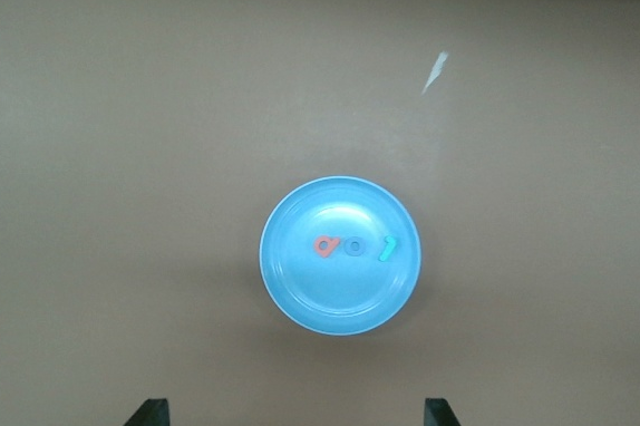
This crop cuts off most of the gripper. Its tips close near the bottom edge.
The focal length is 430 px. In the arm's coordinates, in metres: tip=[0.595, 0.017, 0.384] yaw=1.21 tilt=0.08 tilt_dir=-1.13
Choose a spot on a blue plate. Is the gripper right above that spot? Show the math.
Blue plate: at (340, 245)
Going straight down, the gripper lands at: (333, 250)
Error right in the image ≈ 0.009 m
Error up in the image ≈ 0.004 m
Image right, in the arm's axes = (cos(yaw), sin(yaw)) = (cos(1.21), sin(1.21)) = (0.353, 0.936)
Image up, in the arm's axes = (-sin(yaw), cos(yaw)) = (-0.936, 0.353)
Move = error right * image right + error up * image up = 0.009 * (0.353, 0.936) + 0.004 * (-0.936, 0.353) = (-0.001, 0.010) m
Target = tip + move = (0.595, 0.017) + (-0.001, 0.010) = (0.594, 0.027) m
Distance to move = sqrt((-0.001)^2 + 0.010^2) = 0.010 m
Lined up (within 0.02 m)? 0.010 < 0.02, so yes
